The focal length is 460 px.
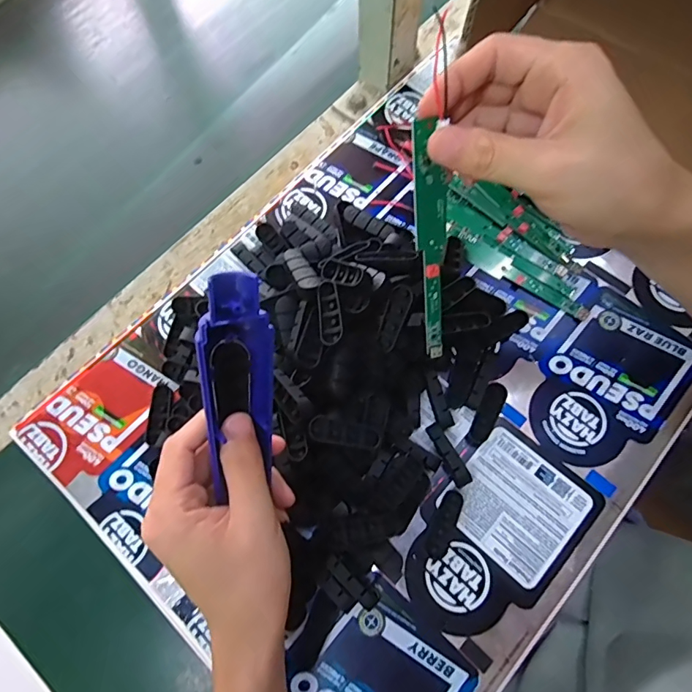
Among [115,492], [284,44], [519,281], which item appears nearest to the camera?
[115,492]

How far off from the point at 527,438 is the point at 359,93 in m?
0.367

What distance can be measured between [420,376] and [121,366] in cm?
23.8

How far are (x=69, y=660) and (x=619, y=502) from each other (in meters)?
0.401

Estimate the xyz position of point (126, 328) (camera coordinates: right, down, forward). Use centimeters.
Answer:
(-18.5, -1.4, 39.1)

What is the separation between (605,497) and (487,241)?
0.714 feet

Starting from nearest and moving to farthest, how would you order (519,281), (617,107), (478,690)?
(617,107)
(478,690)
(519,281)

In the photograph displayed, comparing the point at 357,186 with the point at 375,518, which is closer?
the point at 375,518

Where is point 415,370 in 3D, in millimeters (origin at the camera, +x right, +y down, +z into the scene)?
(51, 18, 344)

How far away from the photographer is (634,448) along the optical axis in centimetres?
34.1

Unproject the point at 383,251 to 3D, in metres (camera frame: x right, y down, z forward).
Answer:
(0.030, -0.074, 0.366)

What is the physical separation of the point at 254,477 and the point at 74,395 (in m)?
0.202

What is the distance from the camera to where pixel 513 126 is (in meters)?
0.252

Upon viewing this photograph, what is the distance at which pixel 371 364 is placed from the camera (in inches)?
13.12

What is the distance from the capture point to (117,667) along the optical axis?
33.0 centimetres

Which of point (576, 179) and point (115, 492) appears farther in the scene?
point (115, 492)

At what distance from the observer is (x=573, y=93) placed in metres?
0.213

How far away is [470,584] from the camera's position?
1.044 ft

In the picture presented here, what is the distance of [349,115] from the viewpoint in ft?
1.535

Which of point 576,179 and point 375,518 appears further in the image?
point 375,518

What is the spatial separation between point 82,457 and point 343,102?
40.5 centimetres

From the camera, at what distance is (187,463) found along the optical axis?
252mm

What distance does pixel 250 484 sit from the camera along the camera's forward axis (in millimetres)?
251
